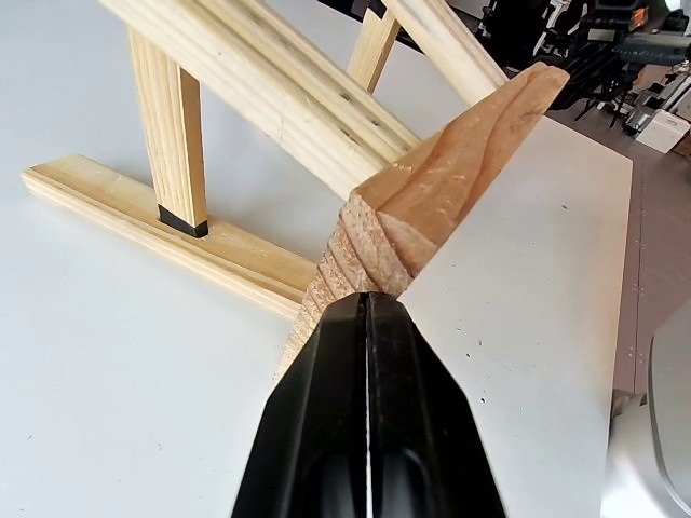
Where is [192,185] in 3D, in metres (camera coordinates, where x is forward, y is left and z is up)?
(0.180, 0.091, 0.053)

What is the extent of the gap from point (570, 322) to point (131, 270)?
32.0cm

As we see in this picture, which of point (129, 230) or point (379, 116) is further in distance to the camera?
point (129, 230)

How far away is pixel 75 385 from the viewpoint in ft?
0.496

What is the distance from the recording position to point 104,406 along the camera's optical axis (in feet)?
0.490

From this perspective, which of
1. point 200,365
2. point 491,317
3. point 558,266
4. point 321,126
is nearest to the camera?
point 321,126

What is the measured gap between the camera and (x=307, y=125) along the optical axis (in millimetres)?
112

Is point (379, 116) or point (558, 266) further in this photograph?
point (558, 266)

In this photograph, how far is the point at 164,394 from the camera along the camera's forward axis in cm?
15.8

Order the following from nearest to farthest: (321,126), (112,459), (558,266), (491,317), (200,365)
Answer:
(321,126), (112,459), (200,365), (491,317), (558,266)

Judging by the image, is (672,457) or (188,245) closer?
(672,457)

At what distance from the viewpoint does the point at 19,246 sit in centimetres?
18.7

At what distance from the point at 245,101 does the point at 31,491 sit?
0.556ft

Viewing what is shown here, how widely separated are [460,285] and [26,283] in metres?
0.276

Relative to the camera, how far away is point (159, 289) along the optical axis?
192 millimetres

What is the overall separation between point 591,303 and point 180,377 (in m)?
0.322

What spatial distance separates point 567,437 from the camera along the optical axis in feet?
0.657

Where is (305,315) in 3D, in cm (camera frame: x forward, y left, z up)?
(13.6, 2.2, -1.5)

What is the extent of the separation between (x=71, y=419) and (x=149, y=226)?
11.1 centimetres

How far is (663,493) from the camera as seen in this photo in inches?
6.46

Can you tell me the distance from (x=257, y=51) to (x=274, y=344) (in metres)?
0.139

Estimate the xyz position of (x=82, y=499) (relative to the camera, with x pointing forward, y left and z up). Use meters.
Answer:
(0.127, 0.108, -0.086)

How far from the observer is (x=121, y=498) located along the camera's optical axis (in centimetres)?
13.0
